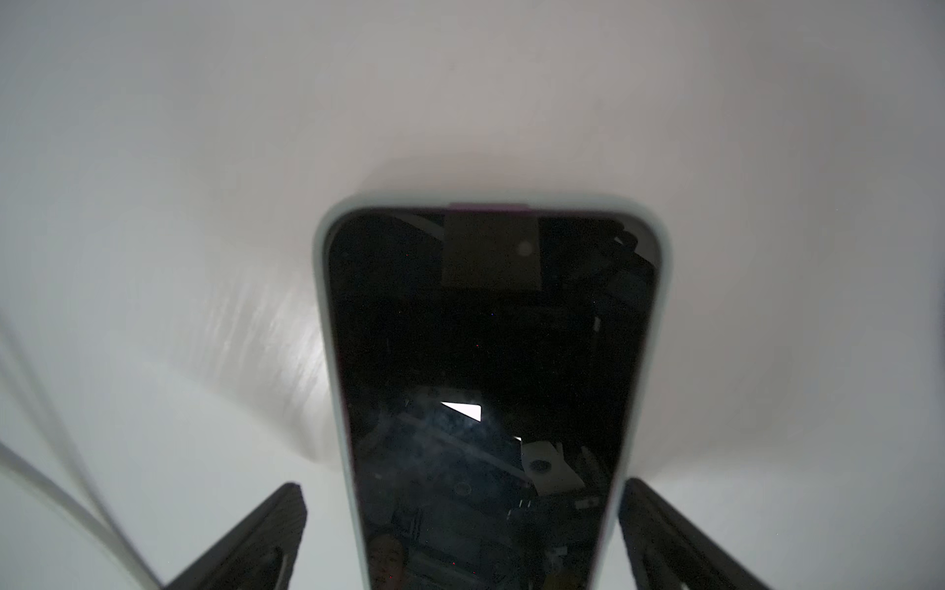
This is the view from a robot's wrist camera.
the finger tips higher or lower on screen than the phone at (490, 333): lower
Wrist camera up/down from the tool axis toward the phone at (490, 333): up
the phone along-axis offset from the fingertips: 0.010 m
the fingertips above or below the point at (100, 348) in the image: below
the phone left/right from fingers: right by 0.006 m
